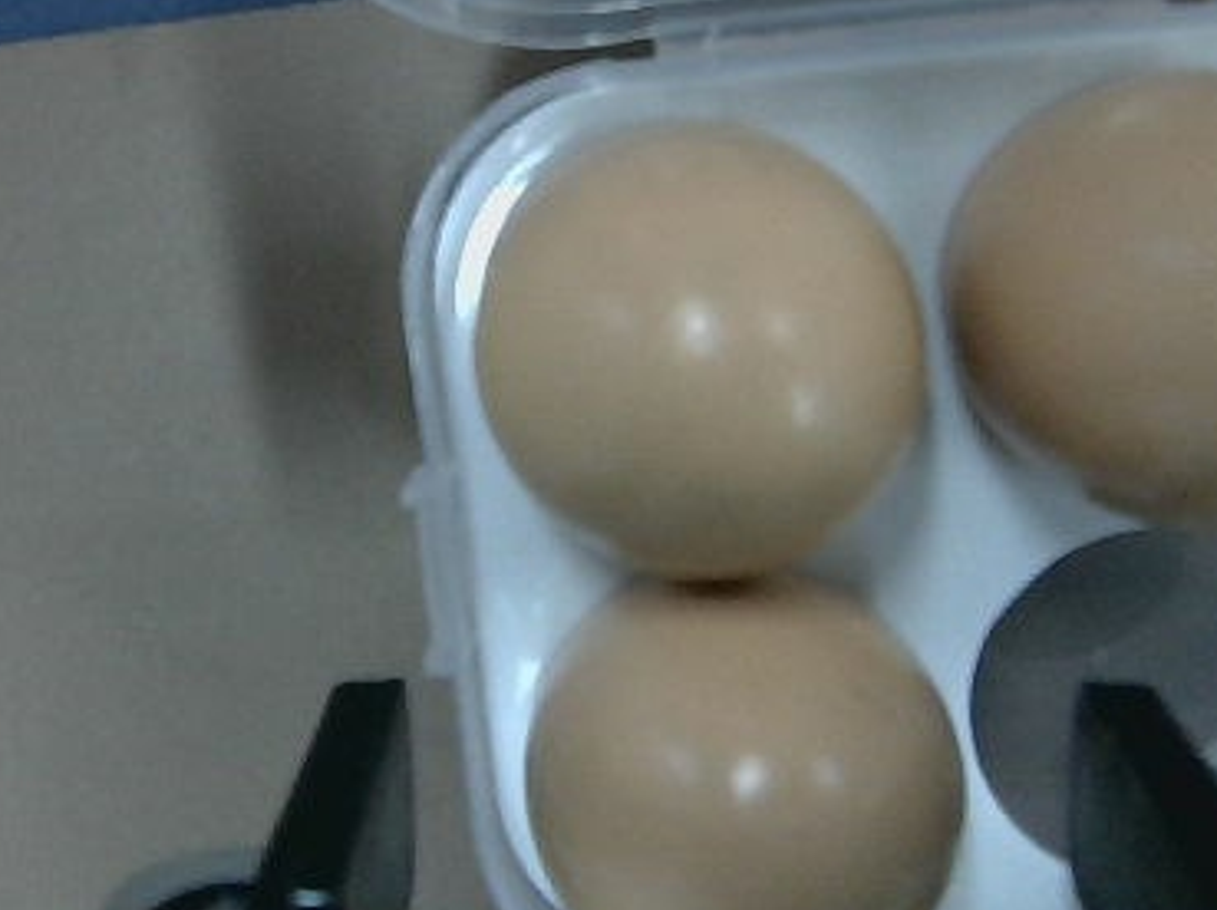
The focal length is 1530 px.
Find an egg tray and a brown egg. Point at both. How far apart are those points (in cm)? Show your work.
Egg tray: pixel (905, 113), depth ≈ 15.0 cm
Brown egg: pixel (747, 763), depth ≈ 13.6 cm
Offset in the image plane ≈ 6.2 cm
Depth offset = 15.0 - 13.6 = 1.4 cm
Total distance = √(offset in the image plane² + depth offset²) = √(6.2² + 1.4²) = 6.4 cm
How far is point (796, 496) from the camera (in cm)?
13.2
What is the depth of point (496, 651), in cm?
16.0
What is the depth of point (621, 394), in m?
0.130
